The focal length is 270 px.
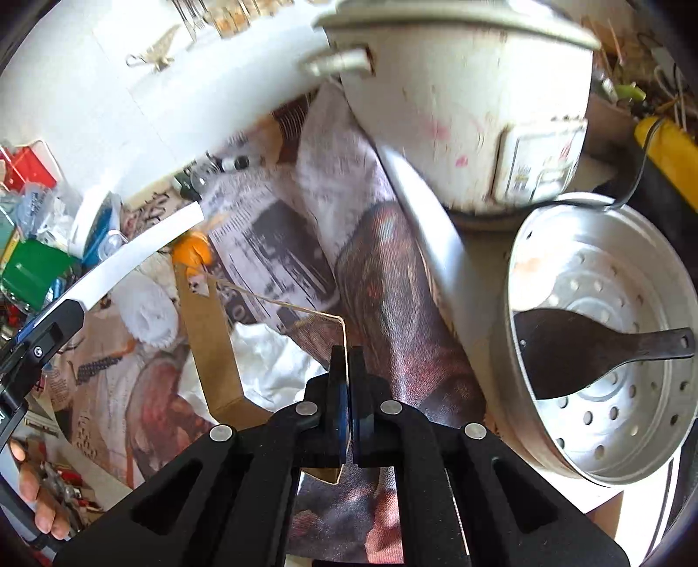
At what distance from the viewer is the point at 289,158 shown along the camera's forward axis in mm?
378

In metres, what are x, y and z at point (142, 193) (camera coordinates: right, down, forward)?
(-0.468, -0.223, 0.475)

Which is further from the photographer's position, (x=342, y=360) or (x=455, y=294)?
(x=455, y=294)

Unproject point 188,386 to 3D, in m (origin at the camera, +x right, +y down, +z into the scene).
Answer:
(-0.150, 0.096, 0.220)

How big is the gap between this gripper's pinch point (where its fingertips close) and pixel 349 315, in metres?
0.08

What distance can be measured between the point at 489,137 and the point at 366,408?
0.542 feet

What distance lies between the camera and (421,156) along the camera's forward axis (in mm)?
171

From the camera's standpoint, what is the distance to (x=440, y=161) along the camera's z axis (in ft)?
0.54

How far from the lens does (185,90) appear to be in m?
0.31

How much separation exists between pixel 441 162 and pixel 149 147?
0.55 m

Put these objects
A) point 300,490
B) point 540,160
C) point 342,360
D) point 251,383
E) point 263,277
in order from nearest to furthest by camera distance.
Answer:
point 342,360, point 540,160, point 300,490, point 251,383, point 263,277

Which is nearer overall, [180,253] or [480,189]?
[480,189]

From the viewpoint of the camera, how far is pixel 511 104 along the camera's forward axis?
4.16 inches

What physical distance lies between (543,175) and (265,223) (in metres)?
0.30

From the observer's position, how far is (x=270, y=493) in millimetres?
44

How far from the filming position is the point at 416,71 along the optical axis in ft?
0.37

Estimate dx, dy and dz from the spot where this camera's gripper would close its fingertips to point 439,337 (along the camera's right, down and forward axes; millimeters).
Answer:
(66, -3, 44)

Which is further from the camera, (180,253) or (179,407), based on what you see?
(180,253)

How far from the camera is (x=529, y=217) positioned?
0.496 feet

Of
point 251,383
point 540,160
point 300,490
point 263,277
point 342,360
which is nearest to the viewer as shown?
point 342,360

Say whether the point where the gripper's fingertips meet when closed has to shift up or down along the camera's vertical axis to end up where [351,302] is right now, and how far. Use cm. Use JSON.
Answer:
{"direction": "up", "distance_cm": 2.7}

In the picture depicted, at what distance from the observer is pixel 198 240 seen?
0.975 ft

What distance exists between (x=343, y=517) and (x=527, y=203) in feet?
0.89

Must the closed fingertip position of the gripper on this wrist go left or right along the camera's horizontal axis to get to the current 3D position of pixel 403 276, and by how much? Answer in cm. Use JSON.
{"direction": "right", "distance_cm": 4.0}

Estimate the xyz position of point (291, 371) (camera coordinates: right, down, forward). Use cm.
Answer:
(-4.0, 6.6, 20.6)

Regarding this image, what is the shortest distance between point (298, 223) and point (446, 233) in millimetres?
171

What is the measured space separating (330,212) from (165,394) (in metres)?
0.26
